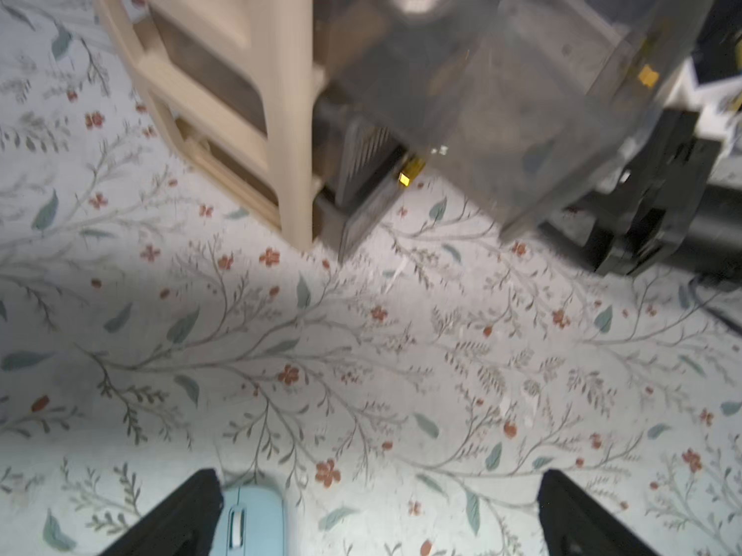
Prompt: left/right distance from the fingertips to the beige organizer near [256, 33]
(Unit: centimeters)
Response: 4.7cm to the left

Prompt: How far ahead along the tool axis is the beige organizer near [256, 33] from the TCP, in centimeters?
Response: about 9.8cm

